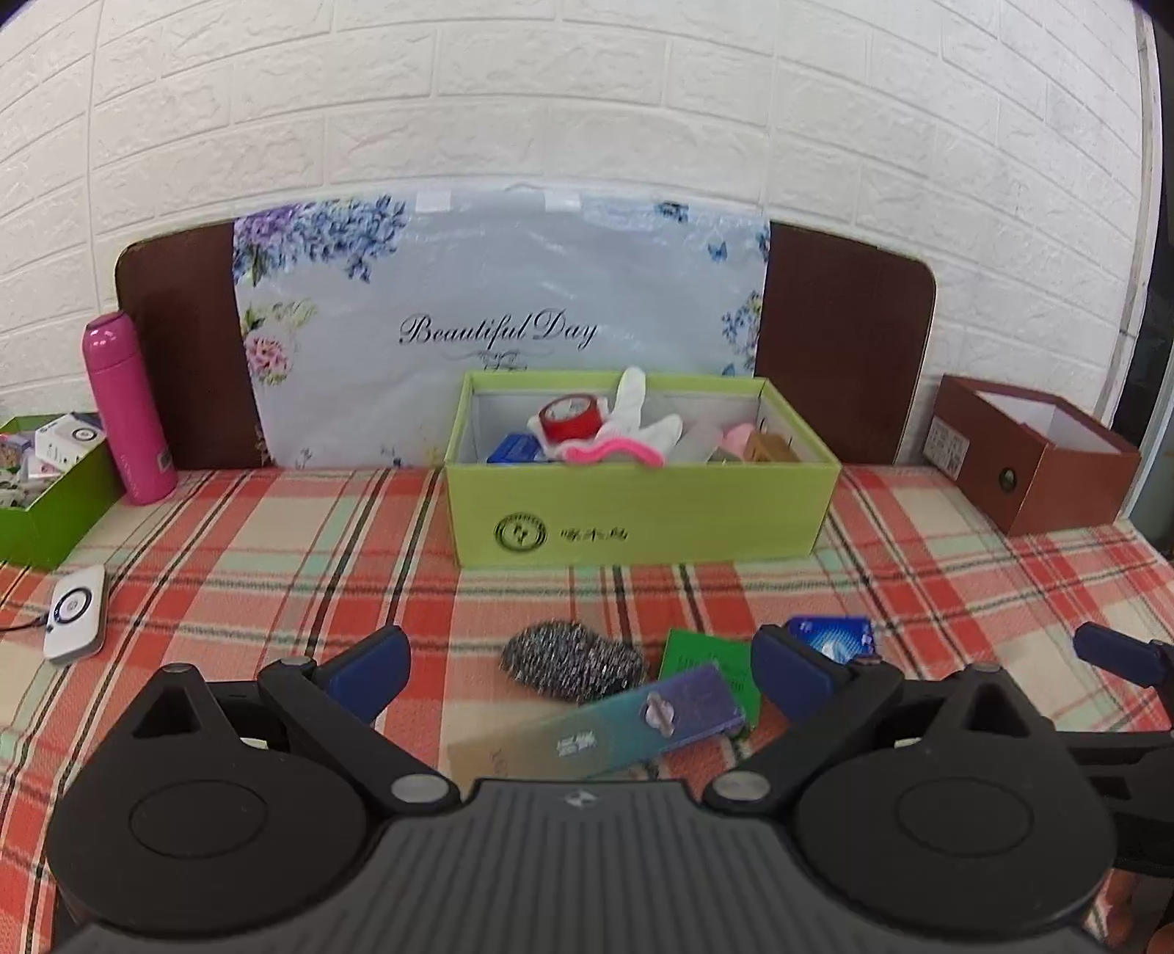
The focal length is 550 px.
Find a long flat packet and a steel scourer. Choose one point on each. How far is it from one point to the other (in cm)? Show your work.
Long flat packet: at (599, 734), depth ≈ 25.0 cm
Steel scourer: at (571, 658), depth ≈ 28.5 cm
Difference across the image ≈ 3.3 cm
Depth difference = 28.5 - 25.0 = 3.5 cm
Distance = √(difference across the image² + depth difference²) = √(3.3² + 3.5²) = 4.8 cm
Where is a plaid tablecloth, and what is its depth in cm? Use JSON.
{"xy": [257, 558], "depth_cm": 38.1}
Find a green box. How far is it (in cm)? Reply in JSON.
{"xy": [639, 507], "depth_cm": 37.0}
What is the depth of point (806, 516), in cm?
39.0
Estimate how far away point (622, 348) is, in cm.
47.8
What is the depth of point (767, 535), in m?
0.397
